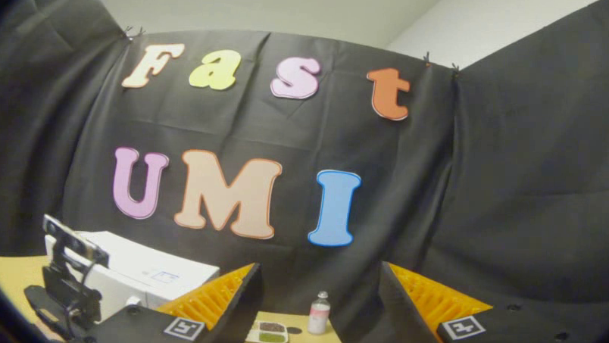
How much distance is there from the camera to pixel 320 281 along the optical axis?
0.848 metres

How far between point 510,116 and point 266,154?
920 millimetres

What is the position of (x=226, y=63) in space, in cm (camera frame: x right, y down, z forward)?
(-36.4, -54.1, 95.6)

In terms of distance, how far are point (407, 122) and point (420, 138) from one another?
10.0 centimetres

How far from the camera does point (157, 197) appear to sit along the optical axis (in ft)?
2.709

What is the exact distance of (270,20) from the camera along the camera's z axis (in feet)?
6.581

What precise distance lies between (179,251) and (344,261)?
64.5cm

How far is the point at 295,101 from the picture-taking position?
3.026 ft

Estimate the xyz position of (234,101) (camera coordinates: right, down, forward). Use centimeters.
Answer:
(-28.6, -31.3, 91.1)

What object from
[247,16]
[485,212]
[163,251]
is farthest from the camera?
[247,16]

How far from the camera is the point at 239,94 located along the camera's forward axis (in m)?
0.920

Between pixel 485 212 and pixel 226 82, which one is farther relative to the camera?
pixel 226 82

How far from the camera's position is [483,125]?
744 millimetres

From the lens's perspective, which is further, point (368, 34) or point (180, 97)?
point (368, 34)

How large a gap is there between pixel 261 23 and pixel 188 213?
2.259 meters

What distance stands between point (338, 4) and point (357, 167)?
1912 mm

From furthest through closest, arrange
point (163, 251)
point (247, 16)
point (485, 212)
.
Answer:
point (247, 16) > point (163, 251) > point (485, 212)

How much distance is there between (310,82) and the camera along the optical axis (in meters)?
0.945

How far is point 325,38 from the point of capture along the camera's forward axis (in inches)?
39.98

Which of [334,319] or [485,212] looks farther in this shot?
[334,319]

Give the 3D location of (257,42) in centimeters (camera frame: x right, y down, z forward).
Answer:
(-23.8, -70.0, 100.1)

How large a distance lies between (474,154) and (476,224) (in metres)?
0.310

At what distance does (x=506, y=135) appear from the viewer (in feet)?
2.048
